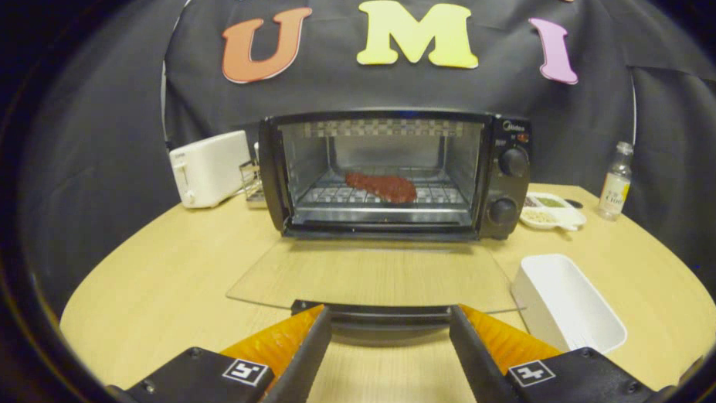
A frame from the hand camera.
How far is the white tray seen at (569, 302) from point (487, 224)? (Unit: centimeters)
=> 16.4cm.
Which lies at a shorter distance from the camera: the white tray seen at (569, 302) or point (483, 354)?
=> Point (483, 354).
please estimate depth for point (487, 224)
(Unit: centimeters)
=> 29.9cm.
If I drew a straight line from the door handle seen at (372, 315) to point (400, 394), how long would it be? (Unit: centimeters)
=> 8.1cm.
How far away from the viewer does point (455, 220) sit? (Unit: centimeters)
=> 33.3cm.
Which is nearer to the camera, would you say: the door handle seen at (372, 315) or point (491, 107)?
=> The door handle seen at (372, 315).
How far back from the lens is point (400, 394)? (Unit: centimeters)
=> 13.0cm.
